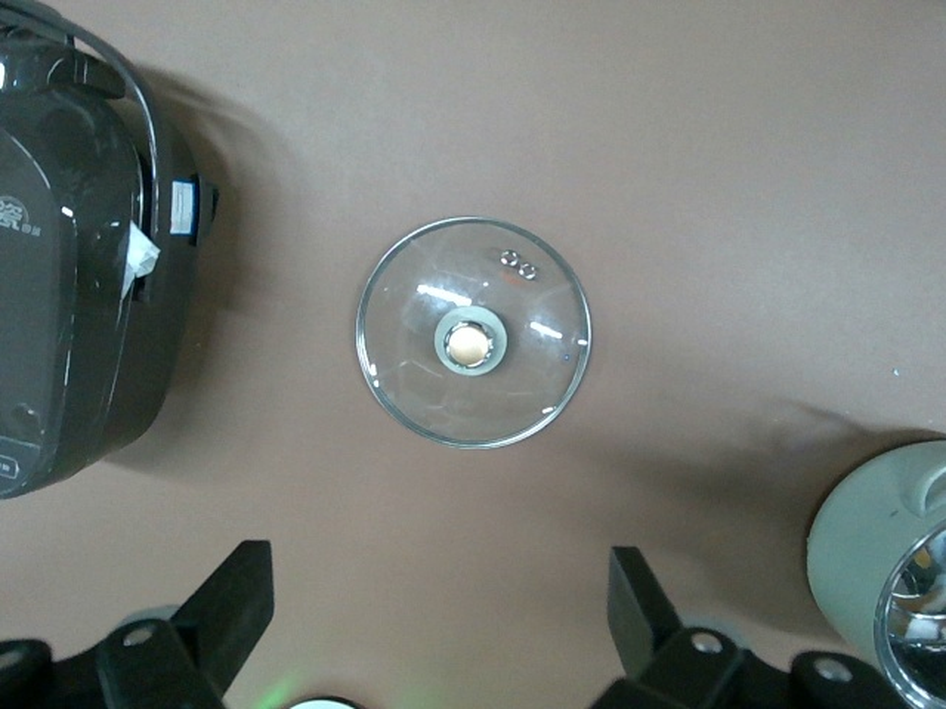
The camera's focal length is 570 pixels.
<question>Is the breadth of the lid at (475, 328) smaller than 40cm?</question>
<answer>Yes.</answer>
